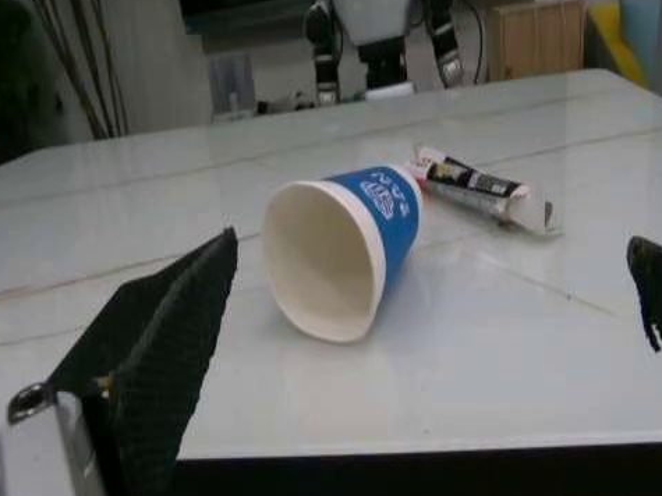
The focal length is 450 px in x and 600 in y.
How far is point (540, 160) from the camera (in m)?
0.523
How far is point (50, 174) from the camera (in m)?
0.839
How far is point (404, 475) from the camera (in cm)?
23.0
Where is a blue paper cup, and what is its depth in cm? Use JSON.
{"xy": [339, 234], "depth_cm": 32.0}
